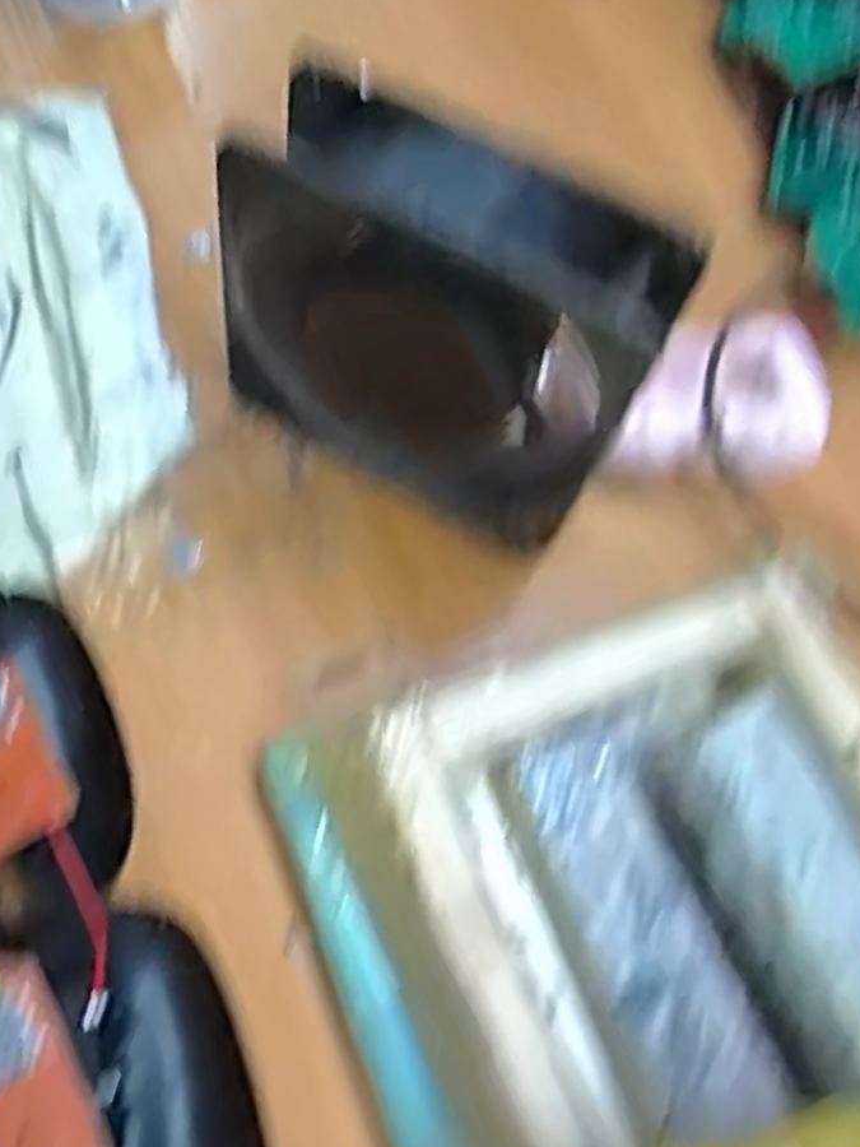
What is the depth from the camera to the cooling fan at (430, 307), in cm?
28.3
